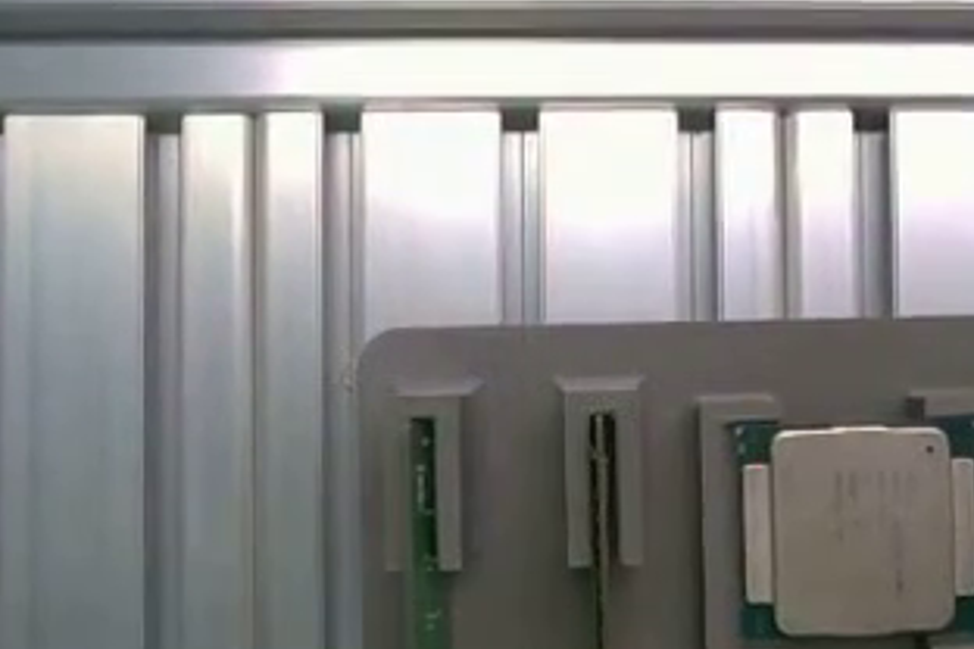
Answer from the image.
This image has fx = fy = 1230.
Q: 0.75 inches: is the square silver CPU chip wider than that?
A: yep
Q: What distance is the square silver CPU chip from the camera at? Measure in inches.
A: Roughly 10.0 inches.
